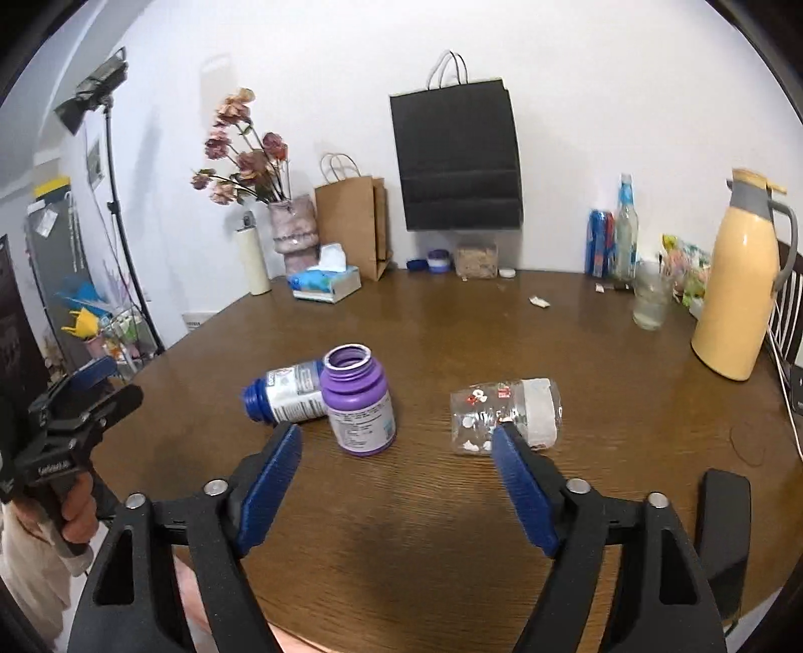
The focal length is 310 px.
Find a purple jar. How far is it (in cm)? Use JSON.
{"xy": [358, 401], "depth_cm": 25.5}
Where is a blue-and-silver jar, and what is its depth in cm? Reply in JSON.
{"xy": [289, 392], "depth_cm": 30.5}
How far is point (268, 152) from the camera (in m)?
0.577
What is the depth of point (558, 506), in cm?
6.4
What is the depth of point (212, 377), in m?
0.445
